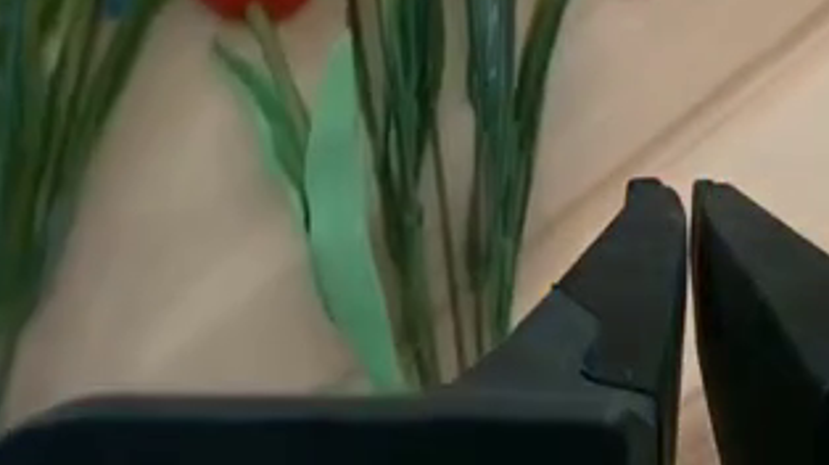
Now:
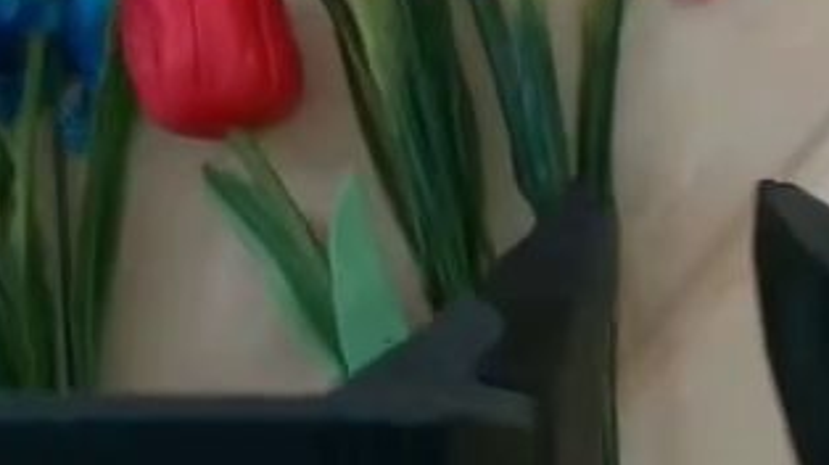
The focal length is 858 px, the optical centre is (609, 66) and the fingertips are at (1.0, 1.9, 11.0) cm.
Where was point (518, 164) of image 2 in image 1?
[472, 68]
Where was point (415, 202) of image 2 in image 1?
[384, 90]
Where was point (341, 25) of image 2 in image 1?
out of view
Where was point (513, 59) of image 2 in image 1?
out of view
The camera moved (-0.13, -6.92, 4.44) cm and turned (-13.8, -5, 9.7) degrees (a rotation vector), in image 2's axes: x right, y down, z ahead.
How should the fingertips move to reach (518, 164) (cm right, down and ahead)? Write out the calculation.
Same point in image 1: (472, 68)
Lens distortion: small
With the camera's turn undone = (472, 68) rotated by (13.8, 5, -9.7) degrees = (530, -123)
Shift in y = -123 - 164 = -287 px
Pixels from centre = -123 - 66 = -189 px
Depth = (focal length × move down - pixels from centre × move ahead) / shift = (858 × (-6.92) - (-189) × 4.44) / (-287) = (-5937.36 - (-839.16)) / (-287) = -5098.2 / (-287) = 17.8 cm
Right of the camera = (x - centre x) × depth / focal length = (518 - 609) × 17.8 / 858 = -1.9 cm
Down from the camera = (y - centre y) × depth / focal length = (164 - 66) × 17.8 / 858 = 2.0 cm
From the fingertips = (right, down, depth) - fingertips = (-1.9, 2.0, 17.8) - (1.0, 1.9, 11.0) = (-2.9, 0.1, 6.8) cm
Between the fingers? no
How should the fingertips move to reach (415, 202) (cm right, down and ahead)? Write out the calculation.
Same point in image 1: (384, 90)
Lens distortion: small
With the camera's turn undone = (384, 90) rotated by (13.8, 5, -9.7) degrees = (449, -85)
Shift in y = -85 - 202 = -287 px
Pixels from centre = -85 - 66 = -151 px
Depth = (focal length × move down - pixels from centre × move ahead) / shift = (858 × (-6.92) - (-151) × 4.44) / (-287) = (-5937.36 - (-670.44)) / (-287) = -5266.92 / (-287) = 18.4 cm
Right of the camera = (x - centre x) × depth / focal length = (415 - 609) × 18.4 / 858 = -4.2 cm
Down from the camera = (y - centre y) × depth / focal length = (202 - 66) × 18.4 / 858 = 2.9 cm
From the fingertips = (right, down, depth) - fingertips = (-4.2, 2.9, 18.4) - (1.0, 1.9, 11.0) = (-5.2, 1.0, 7.4) cm
Between the fingers? no
